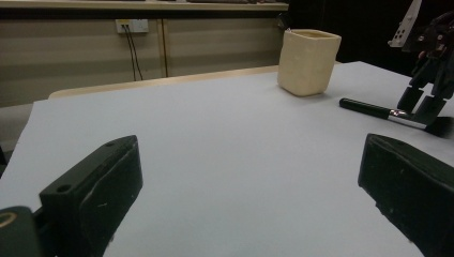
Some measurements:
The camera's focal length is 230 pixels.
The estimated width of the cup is 9.8 cm.
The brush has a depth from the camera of 38.4 cm.
